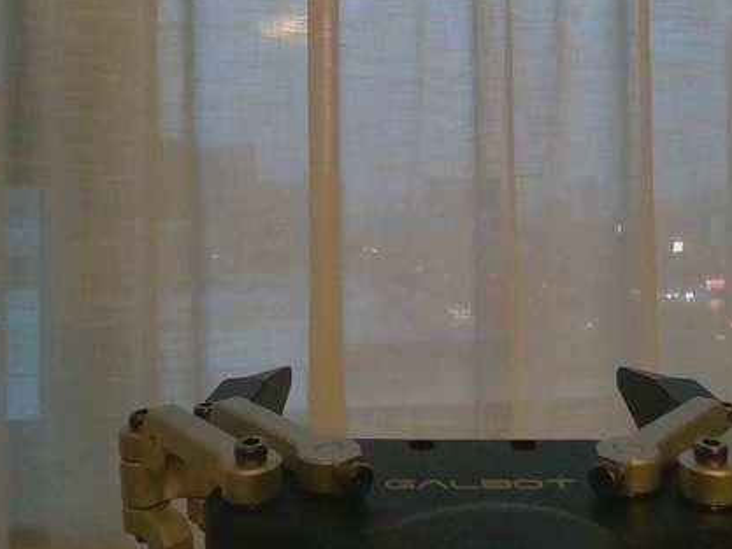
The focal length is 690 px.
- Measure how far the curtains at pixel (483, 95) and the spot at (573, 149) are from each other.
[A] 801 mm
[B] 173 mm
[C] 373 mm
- B
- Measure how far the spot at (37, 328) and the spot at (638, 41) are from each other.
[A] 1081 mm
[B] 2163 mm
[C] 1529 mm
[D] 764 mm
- A
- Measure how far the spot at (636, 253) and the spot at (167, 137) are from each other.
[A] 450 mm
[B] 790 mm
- B
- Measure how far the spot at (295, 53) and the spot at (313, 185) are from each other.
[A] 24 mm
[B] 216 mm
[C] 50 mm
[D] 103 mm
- B
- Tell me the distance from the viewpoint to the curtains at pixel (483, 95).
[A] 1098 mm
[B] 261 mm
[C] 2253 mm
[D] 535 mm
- A
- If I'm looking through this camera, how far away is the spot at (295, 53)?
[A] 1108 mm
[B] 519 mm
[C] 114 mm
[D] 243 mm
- A
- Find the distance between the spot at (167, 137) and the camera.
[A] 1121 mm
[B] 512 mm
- A
